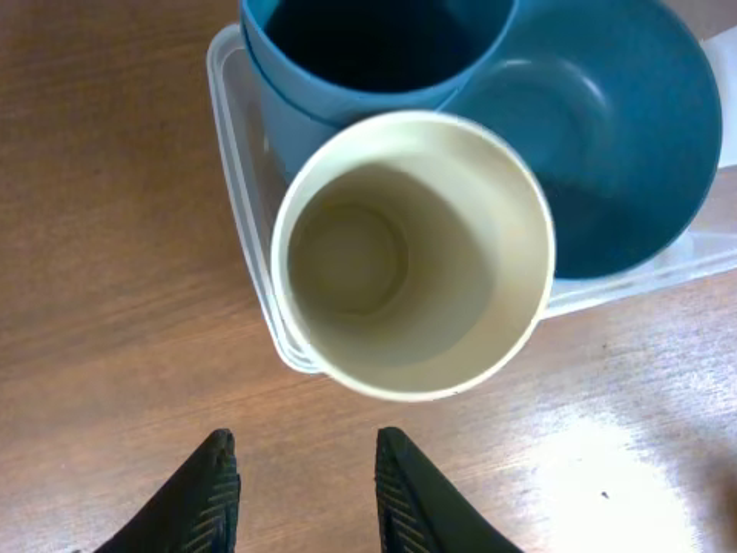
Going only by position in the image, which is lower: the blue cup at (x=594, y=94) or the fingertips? The fingertips
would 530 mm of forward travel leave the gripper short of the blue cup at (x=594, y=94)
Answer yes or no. No
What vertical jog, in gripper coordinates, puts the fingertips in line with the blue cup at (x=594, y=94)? 3.8 cm up
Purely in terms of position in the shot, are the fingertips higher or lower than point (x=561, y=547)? Higher
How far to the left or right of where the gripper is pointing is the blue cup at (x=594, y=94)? 18.4 cm right
